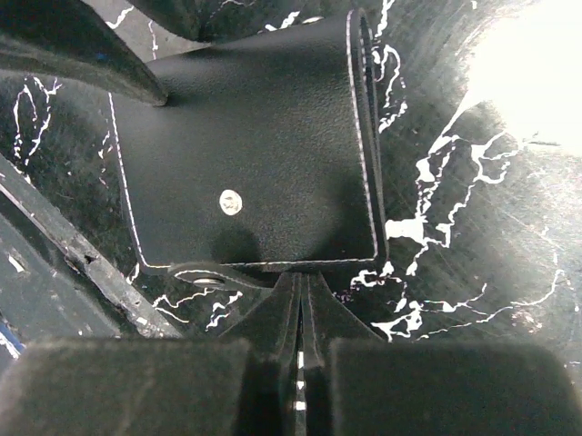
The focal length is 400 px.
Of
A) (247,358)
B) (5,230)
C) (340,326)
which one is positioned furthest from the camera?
(5,230)

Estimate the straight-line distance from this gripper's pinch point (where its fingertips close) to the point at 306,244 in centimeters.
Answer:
2.3

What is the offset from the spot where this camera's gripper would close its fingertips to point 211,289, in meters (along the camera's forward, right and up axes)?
(0.023, -0.038, -0.010)

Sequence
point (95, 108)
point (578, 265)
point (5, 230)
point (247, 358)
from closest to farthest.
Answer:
point (247, 358) < point (578, 265) < point (95, 108) < point (5, 230)

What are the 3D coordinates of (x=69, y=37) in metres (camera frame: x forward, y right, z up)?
(0.086, -0.047, 0.039)

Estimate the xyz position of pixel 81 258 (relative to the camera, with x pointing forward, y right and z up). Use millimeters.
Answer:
(216, -113, -22)

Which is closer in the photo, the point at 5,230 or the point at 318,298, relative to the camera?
the point at 318,298

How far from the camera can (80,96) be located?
177 mm

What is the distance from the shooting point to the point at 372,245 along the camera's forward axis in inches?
4.78

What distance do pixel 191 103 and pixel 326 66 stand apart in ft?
0.162

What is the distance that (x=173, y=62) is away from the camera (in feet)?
0.453

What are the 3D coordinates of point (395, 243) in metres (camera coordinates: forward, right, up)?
(0.138, 0.037, -0.009)

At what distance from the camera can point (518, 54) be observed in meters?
0.112

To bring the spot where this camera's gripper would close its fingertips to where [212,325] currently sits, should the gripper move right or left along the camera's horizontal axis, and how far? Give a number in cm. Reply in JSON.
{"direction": "left", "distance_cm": 3.9}

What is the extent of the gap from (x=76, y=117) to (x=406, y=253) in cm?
15.5

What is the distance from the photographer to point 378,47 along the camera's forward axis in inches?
4.99

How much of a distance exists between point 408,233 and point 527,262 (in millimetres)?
38

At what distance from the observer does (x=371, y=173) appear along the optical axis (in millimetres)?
117

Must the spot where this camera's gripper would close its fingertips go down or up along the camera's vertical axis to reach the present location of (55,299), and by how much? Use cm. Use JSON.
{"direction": "down", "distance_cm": 2.4}

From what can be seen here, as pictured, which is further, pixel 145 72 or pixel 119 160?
pixel 119 160

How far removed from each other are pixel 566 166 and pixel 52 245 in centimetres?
24.0

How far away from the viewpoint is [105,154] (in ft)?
0.586

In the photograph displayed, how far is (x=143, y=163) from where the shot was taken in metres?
0.150

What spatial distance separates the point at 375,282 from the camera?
0.143 m

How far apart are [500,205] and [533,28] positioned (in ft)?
0.171

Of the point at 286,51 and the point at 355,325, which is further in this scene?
the point at 286,51

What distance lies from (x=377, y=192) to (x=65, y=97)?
149 millimetres
